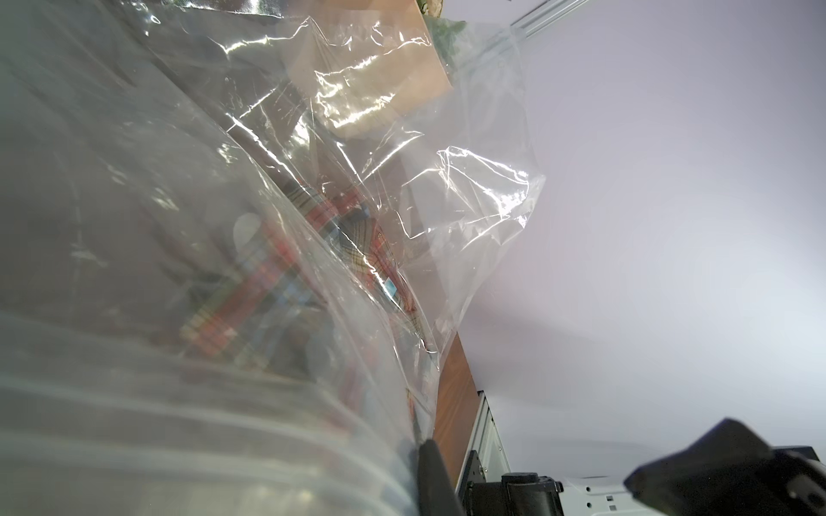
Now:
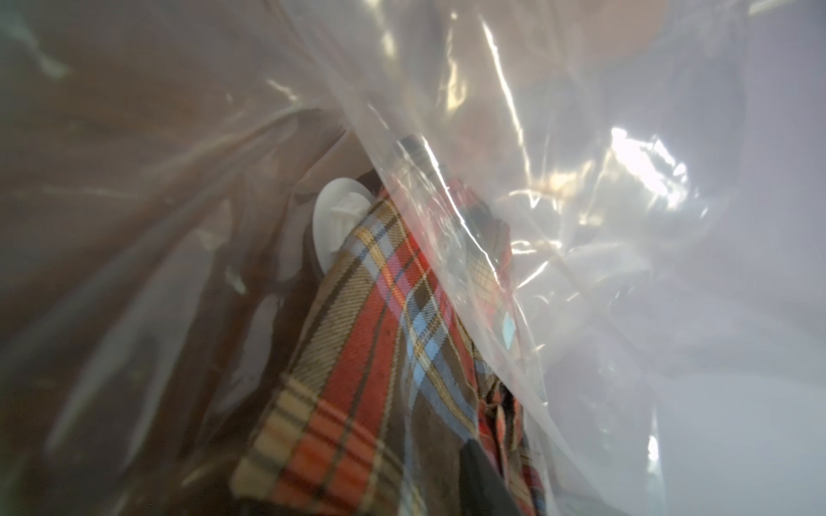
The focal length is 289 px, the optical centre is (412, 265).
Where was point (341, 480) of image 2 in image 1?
moved
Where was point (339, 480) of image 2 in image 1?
moved
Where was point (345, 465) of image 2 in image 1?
moved
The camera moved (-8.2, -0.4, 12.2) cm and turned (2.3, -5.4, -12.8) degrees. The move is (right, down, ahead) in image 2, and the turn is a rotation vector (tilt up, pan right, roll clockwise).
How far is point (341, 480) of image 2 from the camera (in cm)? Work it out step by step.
Match in image 1: it moved, so can't triangulate
Depth ≈ 6.1 cm
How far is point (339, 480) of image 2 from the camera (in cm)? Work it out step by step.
Match in image 1: it moved, so can't triangulate
Depth ≈ 6.0 cm
